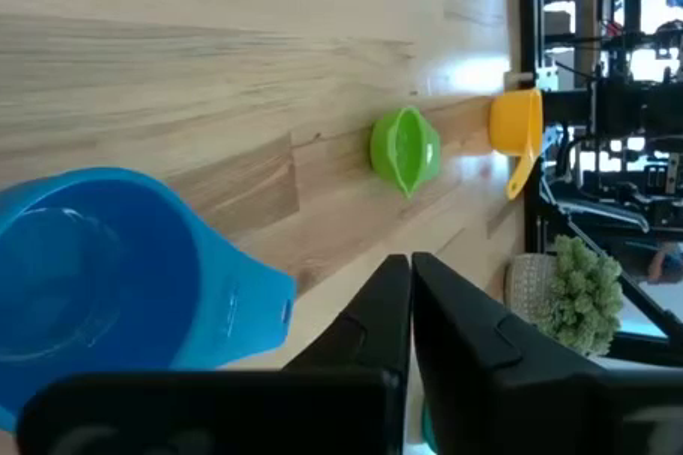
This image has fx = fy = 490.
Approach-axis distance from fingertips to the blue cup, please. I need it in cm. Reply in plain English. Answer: Depth-wise, along the approach, the blue cup lies in front of the fingers by 3.3 centimeters.
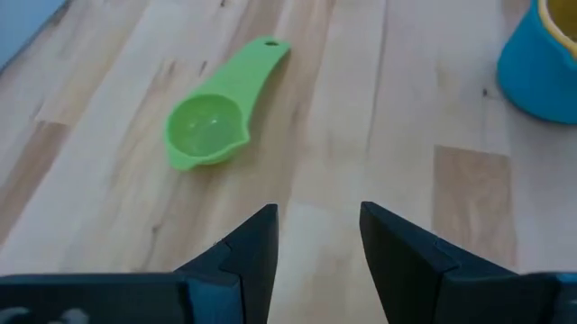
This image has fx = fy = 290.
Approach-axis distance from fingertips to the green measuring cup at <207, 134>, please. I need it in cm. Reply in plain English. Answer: Depth-wise, along the approach, the green measuring cup at <207, 134> lies in front of the fingers by 9.9 centimeters.
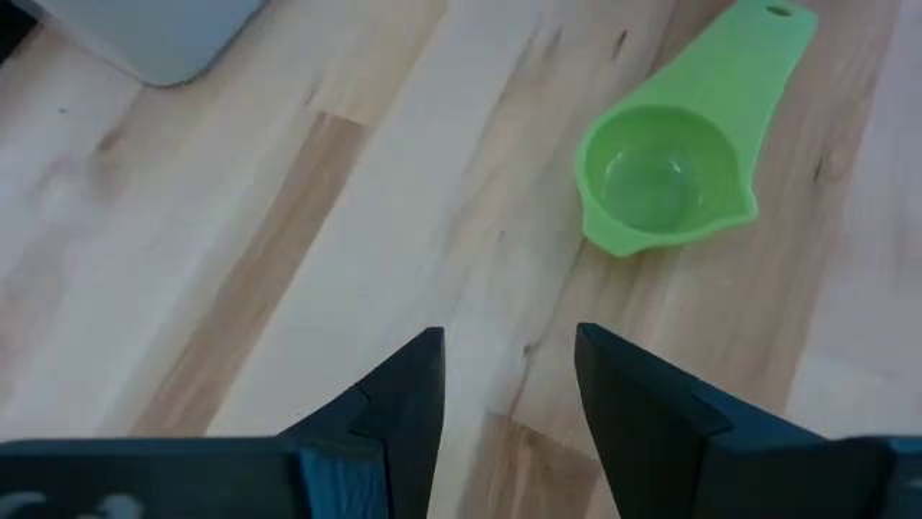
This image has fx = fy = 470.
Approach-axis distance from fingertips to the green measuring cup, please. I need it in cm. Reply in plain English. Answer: Depth-wise, along the approach, the green measuring cup lies in front of the fingers by 7.1 centimeters.
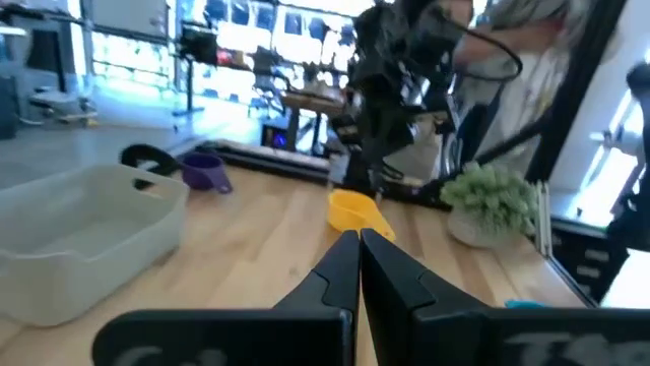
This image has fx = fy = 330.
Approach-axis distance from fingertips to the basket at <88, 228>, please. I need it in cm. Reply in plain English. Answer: Depth-wise, along the approach, the basket at <88, 228> lies in front of the fingers by 28.0 centimeters.
